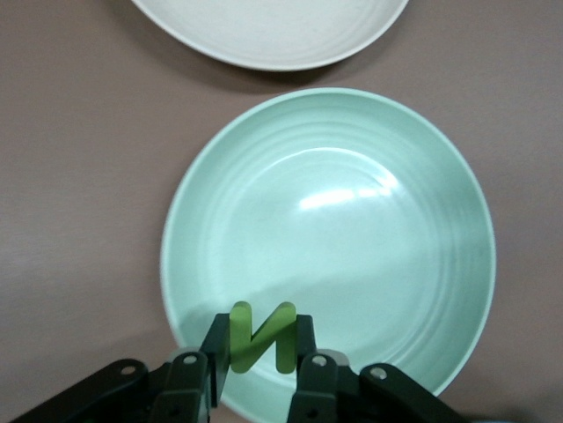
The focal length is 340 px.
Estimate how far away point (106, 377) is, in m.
0.110
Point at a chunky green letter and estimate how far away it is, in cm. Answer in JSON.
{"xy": [278, 328], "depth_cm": 15.3}
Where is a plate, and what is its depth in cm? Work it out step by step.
Pixel: (331, 203)
Opposite edges: (173, 199), (494, 261)
Span in pixels = √((494 − 173)² + (261 − 199)²) = 327 px
Actual span ≈ 19.5 cm
Depth = focal length × actual span ÷ span in pixels = 340 × 19.5 ÷ 327 = 20.3 cm
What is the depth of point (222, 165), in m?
0.192
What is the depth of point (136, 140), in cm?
20.2
